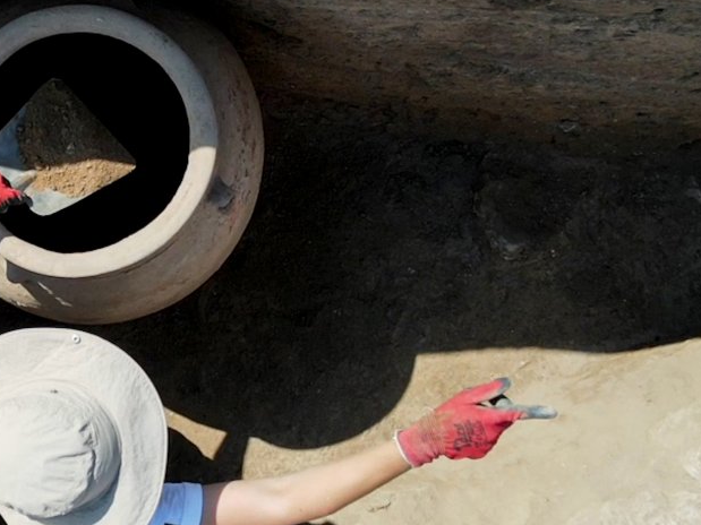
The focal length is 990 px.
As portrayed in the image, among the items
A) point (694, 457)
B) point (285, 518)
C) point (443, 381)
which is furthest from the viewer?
point (443, 381)

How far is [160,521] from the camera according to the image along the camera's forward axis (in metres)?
1.96

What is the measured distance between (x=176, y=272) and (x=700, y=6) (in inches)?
50.5

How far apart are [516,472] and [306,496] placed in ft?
2.56

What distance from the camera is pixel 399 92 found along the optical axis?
274 centimetres

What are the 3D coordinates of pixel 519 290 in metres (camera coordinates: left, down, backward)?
(-0.49, 0.08, -2.88)

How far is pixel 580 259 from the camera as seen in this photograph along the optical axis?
2.88 metres

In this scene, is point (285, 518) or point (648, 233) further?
point (648, 233)

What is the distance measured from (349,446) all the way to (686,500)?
902mm

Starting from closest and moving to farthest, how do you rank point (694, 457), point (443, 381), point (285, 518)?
point (285, 518) < point (694, 457) < point (443, 381)

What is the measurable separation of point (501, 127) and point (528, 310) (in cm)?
53

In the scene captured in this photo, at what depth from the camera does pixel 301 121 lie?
2921 mm

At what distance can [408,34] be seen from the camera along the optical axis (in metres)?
2.38

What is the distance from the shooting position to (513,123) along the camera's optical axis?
9.32 feet

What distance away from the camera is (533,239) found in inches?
114

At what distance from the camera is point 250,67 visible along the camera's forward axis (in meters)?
2.66

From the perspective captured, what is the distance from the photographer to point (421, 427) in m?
1.91

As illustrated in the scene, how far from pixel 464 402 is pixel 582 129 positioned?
3.91 ft

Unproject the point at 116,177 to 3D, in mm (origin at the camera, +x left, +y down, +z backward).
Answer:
(557, -203, -2356)

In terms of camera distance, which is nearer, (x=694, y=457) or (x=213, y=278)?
(x=694, y=457)

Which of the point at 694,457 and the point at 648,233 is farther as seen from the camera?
the point at 648,233

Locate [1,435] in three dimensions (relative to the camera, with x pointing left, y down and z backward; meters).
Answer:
(0.59, 0.29, -1.67)

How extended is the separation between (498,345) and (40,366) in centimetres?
140
